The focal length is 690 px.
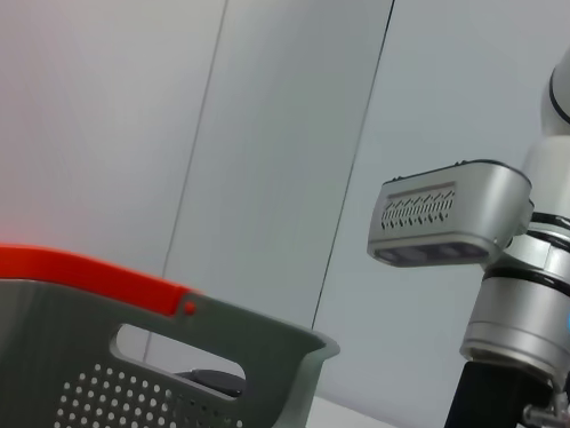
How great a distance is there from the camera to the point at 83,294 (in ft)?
1.68

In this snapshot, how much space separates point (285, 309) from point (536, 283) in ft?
1.94

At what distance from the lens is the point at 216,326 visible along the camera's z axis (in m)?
0.48

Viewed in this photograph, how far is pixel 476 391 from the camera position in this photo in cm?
42.3

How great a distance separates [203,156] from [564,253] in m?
0.40

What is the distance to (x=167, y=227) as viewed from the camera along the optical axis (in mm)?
687

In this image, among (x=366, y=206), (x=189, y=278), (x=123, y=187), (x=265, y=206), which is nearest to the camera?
(x=123, y=187)

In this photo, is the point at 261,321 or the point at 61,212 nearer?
the point at 261,321

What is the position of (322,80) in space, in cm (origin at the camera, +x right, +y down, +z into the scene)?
(4.9, -17.4, 91.7)

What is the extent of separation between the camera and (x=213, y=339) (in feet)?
1.56

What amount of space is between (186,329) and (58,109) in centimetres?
19.2

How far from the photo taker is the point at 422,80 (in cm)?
97.1

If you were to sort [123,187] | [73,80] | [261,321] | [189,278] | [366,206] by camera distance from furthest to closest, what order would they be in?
1. [366,206]
2. [189,278]
3. [123,187]
4. [73,80]
5. [261,321]

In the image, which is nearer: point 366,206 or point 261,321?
point 261,321

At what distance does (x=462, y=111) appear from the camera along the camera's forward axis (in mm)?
946

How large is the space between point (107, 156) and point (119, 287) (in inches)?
5.28

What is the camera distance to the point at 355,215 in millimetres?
999

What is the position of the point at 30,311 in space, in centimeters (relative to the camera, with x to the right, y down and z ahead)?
(-18.4, 7.1, 50.8)

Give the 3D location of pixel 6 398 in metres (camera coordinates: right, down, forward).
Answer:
(-0.200, 0.133, 0.505)

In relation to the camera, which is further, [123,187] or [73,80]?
[123,187]

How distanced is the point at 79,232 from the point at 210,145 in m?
0.19

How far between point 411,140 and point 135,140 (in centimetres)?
47.2

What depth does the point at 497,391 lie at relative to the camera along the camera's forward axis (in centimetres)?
41.2
